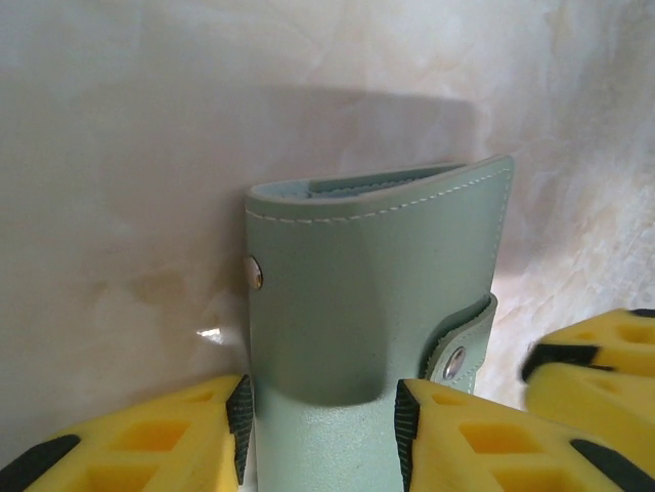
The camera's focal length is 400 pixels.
What's farther from the viewpoint: the point at (592, 139) or the card holder at (374, 296)? The point at (592, 139).
Please verify whether the lens is less than 5 cm from the point at (189, 187). No.
In this picture, how far from the camera is the point at (639, 37) in centimeters? About 17.1 cm.
Camera-to-point at (498, 366) range in centimeters? About 19.9 cm.
What distance separates the point at (297, 25) from the camera in centimeters? About 7.6 cm.
Is the point at (468, 144) nearer to the point the photo was taken from than the point at (255, 407)? No.
